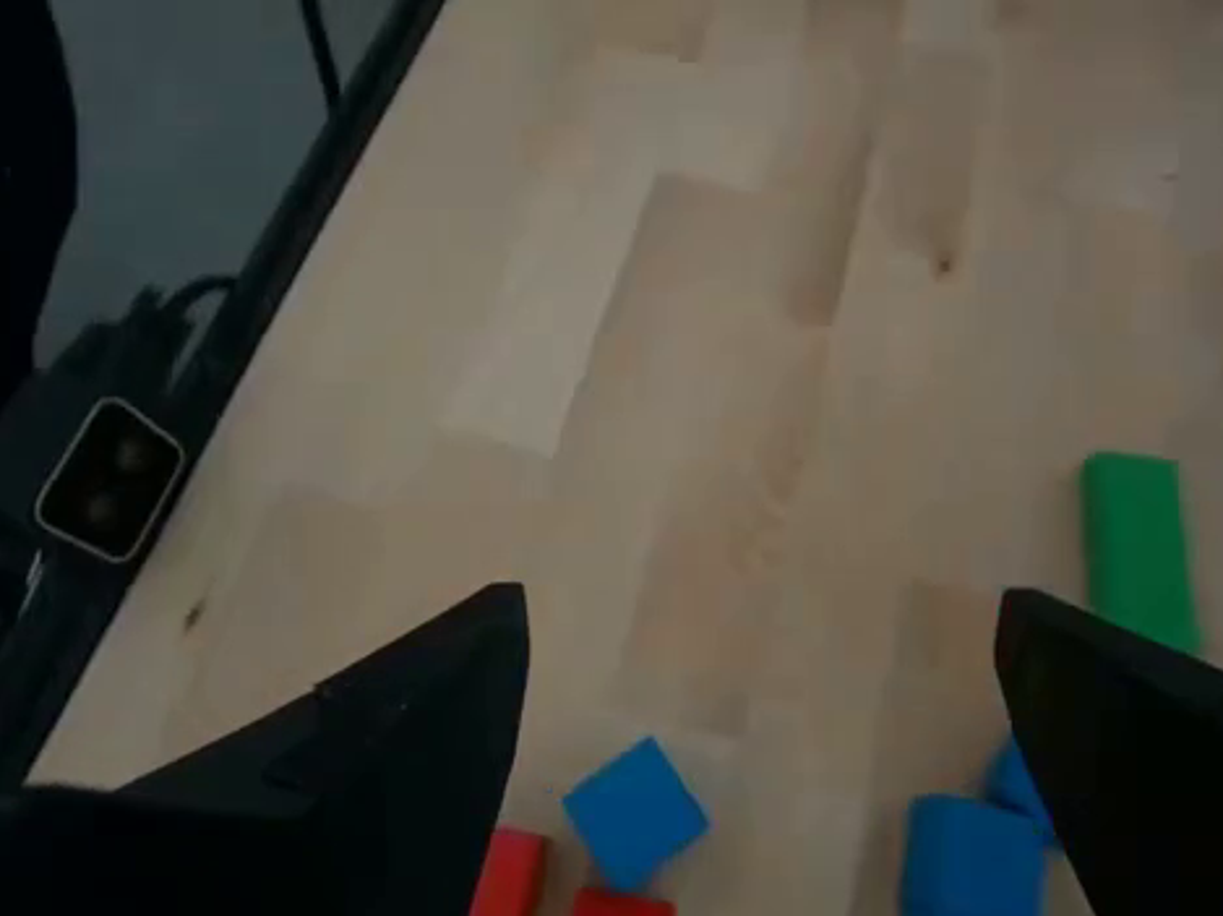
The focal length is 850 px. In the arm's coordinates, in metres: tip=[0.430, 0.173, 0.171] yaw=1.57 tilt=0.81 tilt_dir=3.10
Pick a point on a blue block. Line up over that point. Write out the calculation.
Blue block: pixel (634, 810)
Where the gripper would land: (694, 773)
Gap right in the picture ~ -0.017 m
Gap up in the picture ~ -0.013 m
Picture right, in the arm's axes = (cos(yaw), sin(yaw)) = (cos(1.57), sin(1.57)) = (0.001, 1.000)
Picture up, in the arm's axes = (-sin(yaw), cos(yaw)) = (-1.000, 0.001)
Move = gap right * picture right + gap up * picture up = -0.017 * (0.001, 1.000) + (-0.013) * (-1.000, 0.001) = (0.013, -0.017) m
New position = tip + move = (0.430, 0.173) + (0.013, -0.017) = (0.443, 0.156) m
Distance to move = sqrt(0.013**2 + (-0.017)**2) = 0.021 m
Lined up to begin with (within 0.02 m)? 0.021 >= 0.02, so no
